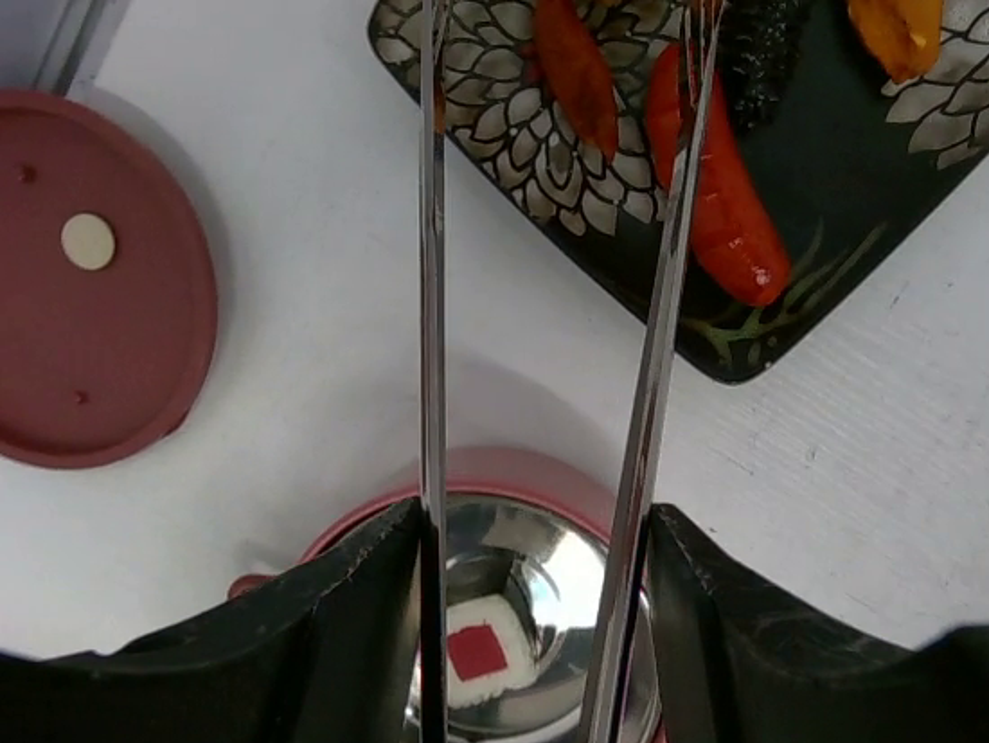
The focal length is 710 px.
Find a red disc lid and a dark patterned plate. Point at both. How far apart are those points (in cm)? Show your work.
Red disc lid: at (105, 304), depth ≈ 27.9 cm
Dark patterned plate: at (860, 153), depth ≈ 25.9 cm
Difference across the image ≈ 29.8 cm
Depth difference = 27.9 - 25.9 = 2.0 cm
Distance = √(difference across the image² + depth difference²) = √(29.8² + 2.0²) = 29.9 cm
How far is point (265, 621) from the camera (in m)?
0.084
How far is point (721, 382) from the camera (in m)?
0.259
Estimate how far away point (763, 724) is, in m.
0.059
